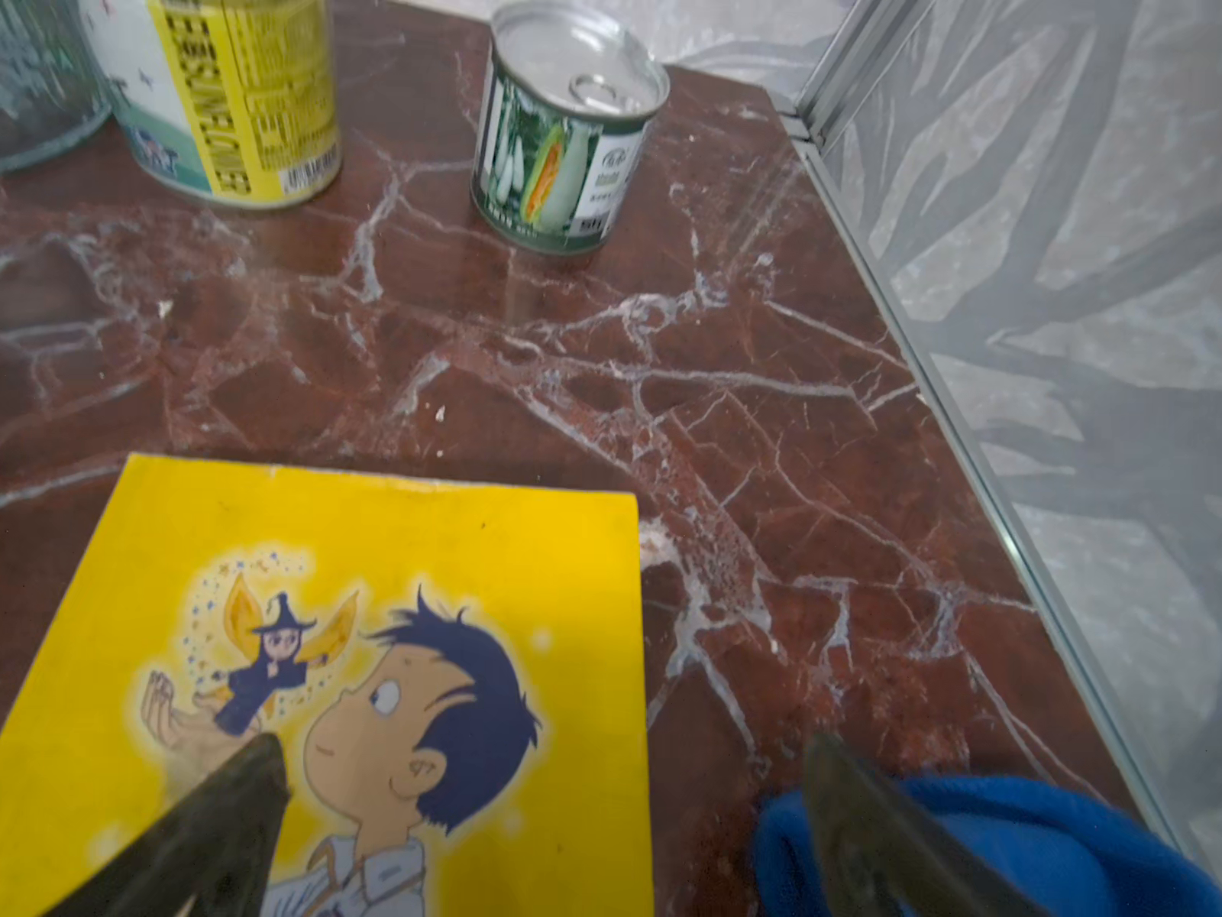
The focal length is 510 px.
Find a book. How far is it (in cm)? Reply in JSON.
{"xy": [402, 622], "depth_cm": 13.7}
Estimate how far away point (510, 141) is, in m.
0.21
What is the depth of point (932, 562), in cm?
21.3
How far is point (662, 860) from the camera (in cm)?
14.2
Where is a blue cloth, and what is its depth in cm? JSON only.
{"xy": [1069, 848], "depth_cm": 15.8}
